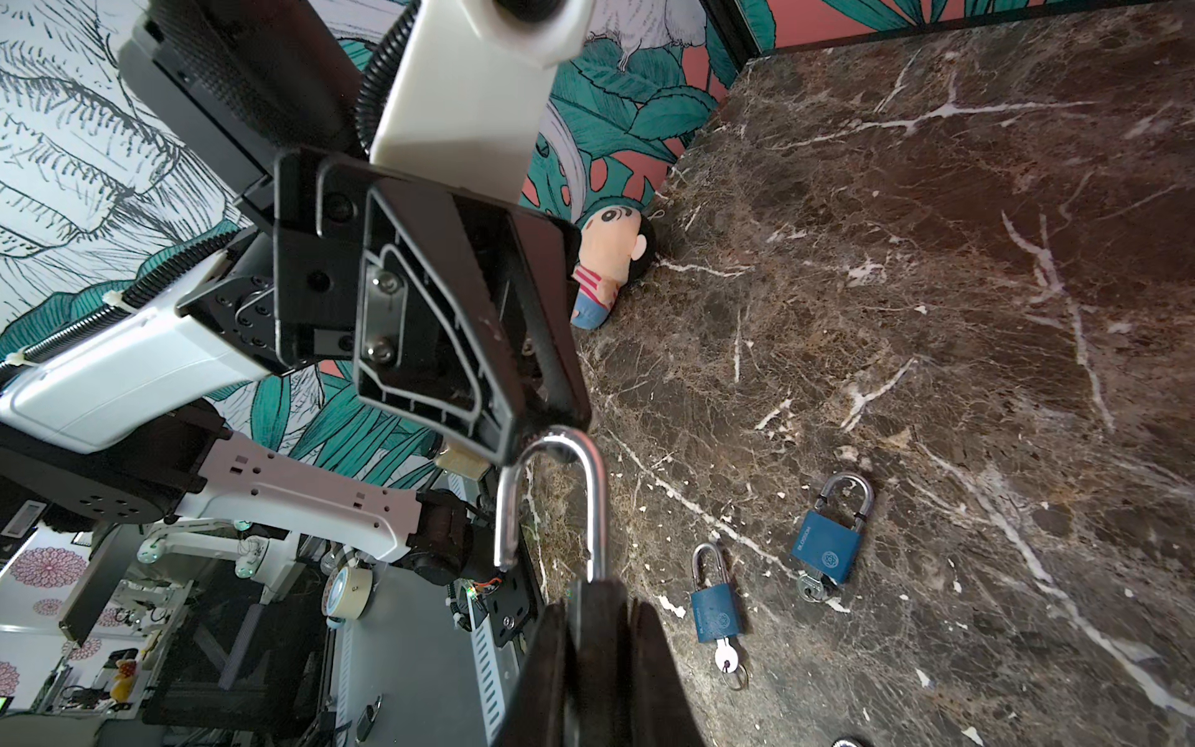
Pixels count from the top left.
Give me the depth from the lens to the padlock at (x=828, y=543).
29.9 centimetres.
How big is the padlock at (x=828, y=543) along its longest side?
7.3 centimetres.
